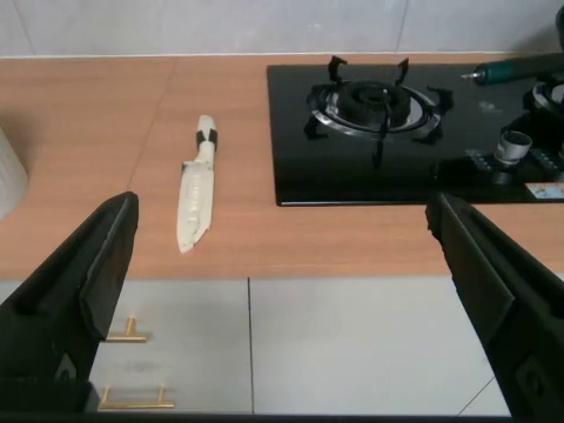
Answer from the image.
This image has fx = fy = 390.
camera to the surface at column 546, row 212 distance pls 47.1 centimetres
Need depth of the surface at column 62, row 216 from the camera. 42.6 centimetres
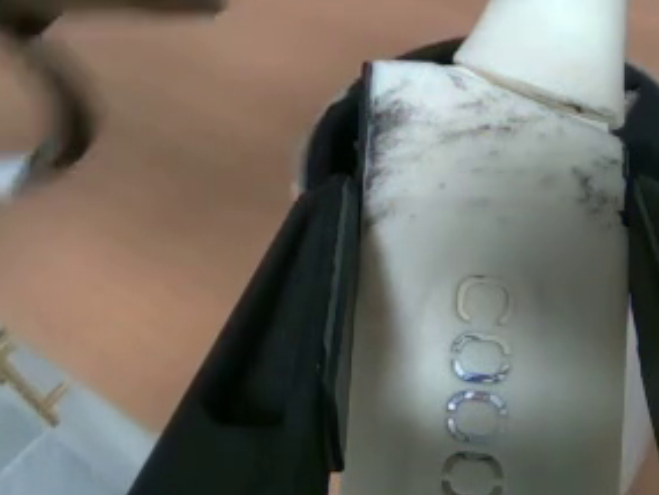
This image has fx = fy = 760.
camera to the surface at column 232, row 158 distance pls 61.2 centimetres
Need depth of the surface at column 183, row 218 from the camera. 57.7 centimetres
